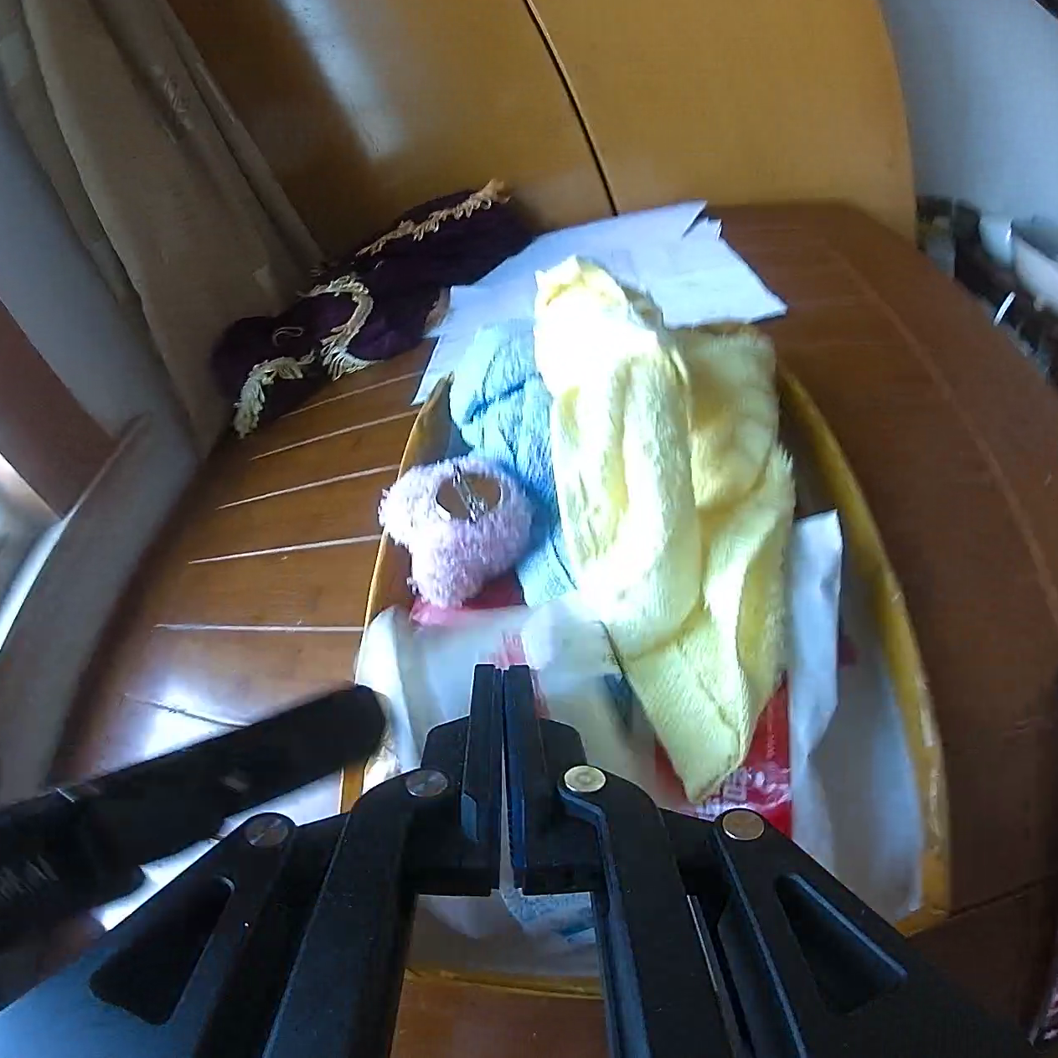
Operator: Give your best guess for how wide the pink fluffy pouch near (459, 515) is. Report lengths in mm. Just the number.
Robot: 43
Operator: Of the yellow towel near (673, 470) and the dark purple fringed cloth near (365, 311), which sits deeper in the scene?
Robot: dark purple fringed cloth
